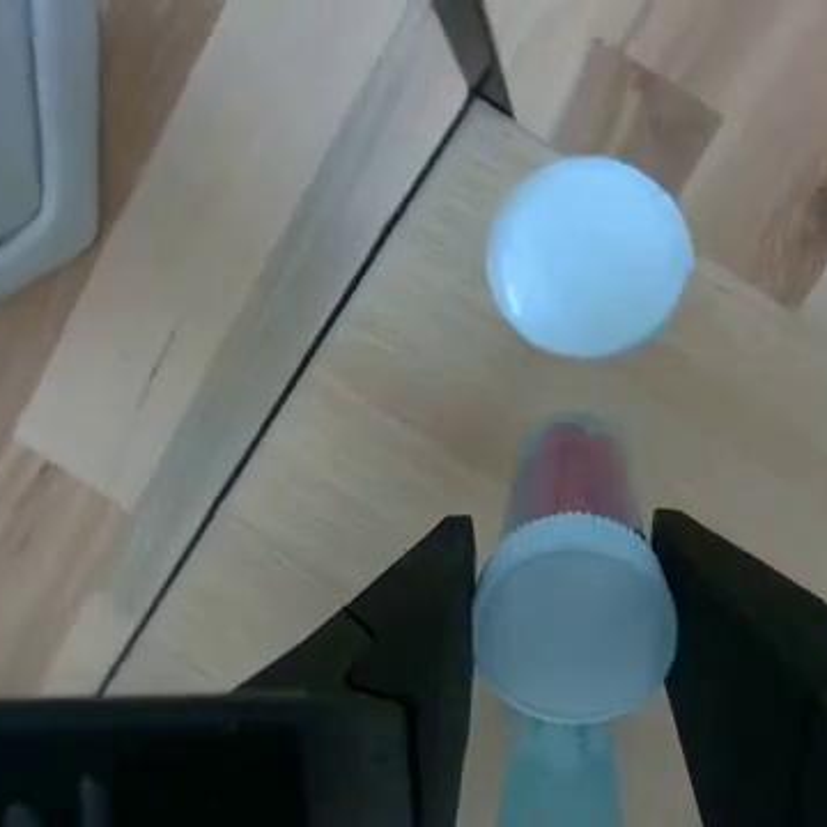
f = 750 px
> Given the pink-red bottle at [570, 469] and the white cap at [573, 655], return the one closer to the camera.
white cap
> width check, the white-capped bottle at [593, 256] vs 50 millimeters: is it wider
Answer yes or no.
No.
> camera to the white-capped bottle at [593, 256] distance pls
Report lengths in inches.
3.8
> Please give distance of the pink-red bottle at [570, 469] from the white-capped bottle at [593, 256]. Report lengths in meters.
0.032
